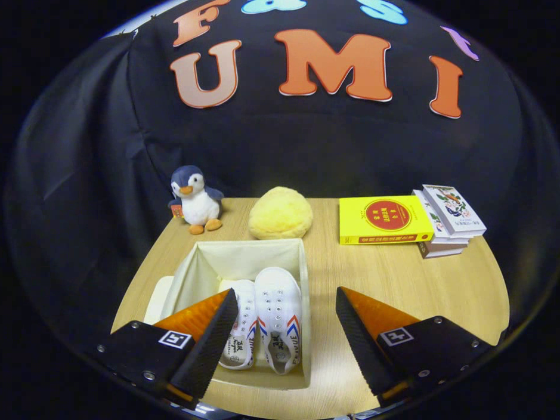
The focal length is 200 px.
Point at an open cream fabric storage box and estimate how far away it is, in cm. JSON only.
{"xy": [207, 265], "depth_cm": 34.7}
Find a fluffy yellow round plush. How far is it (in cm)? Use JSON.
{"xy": [280, 213], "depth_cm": 46.0}
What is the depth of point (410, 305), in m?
0.32
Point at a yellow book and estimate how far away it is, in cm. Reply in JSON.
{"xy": [383, 219], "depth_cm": 48.3}
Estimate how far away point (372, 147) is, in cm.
59.1
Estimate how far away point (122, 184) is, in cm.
67.4
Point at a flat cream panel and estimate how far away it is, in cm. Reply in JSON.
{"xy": [157, 299], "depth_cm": 35.2}
